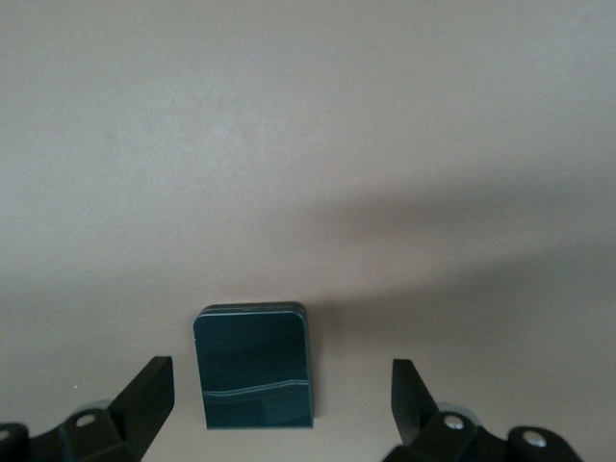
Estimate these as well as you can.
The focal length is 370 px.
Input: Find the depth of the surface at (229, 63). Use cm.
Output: 22.3
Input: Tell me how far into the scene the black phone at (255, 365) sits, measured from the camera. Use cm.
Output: 23.7
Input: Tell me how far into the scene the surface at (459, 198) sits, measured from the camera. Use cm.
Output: 22.6
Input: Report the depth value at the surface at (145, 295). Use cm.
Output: 25.1
